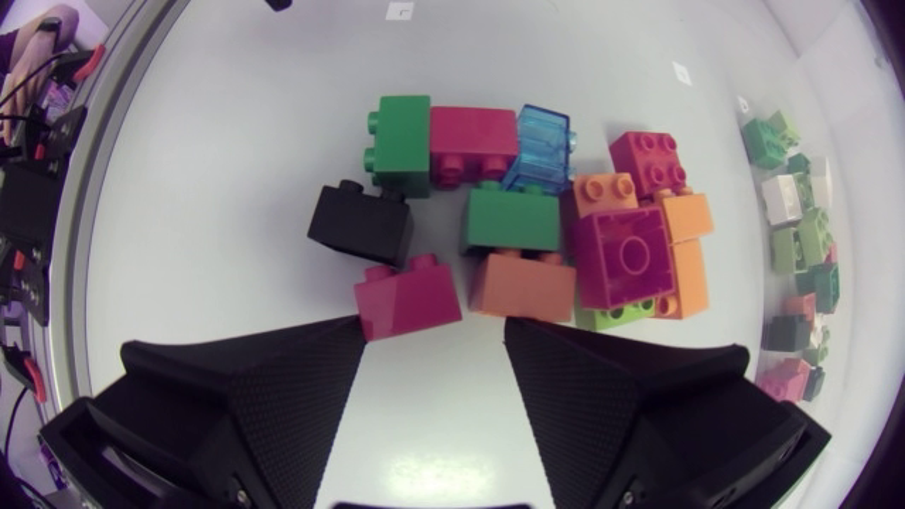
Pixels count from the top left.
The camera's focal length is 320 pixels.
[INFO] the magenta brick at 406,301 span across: 1.8cm.
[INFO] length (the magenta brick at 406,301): 3.1cm.
